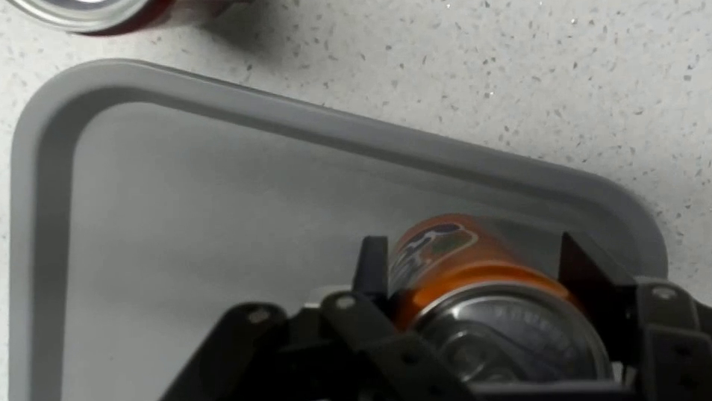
The camera is separated from the white counter at column 527, row 48 by 23.7 centimetres.
Going straight from the grey rectangular tray at column 190, row 241 to point column 555, row 199 covers 18.0 centimetres.
In terms of distance to the camera, between point column 555, row 199 and point column 57, row 389 the larger belongs to point column 57, row 389.
The z-distance from the camera to the grey rectangular tray at column 190, row 241 is 27.8 centimetres.
